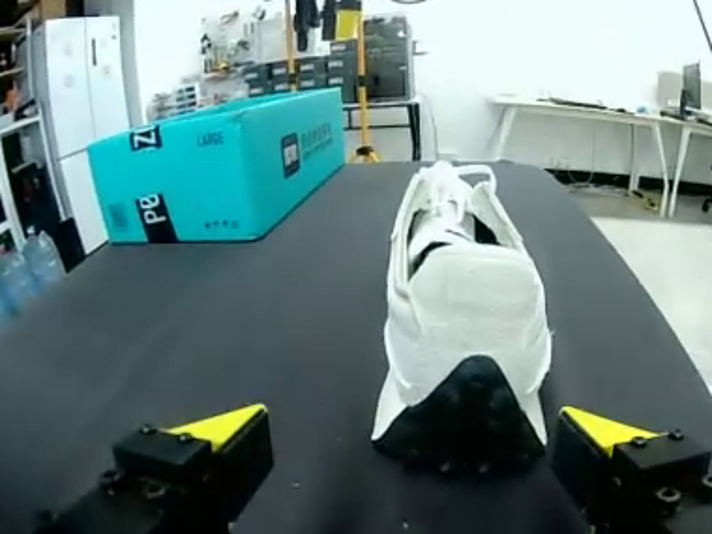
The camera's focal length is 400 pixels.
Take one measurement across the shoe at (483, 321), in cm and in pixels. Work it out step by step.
Physical size ≈ 6.7 cm
Edge pixels: (386, 312), (549, 328)
Size in pixels = √((549 - 386)² + (328 - 312)²) = 164 px
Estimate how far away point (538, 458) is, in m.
0.18
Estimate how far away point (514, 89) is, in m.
2.87
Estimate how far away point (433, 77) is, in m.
2.87
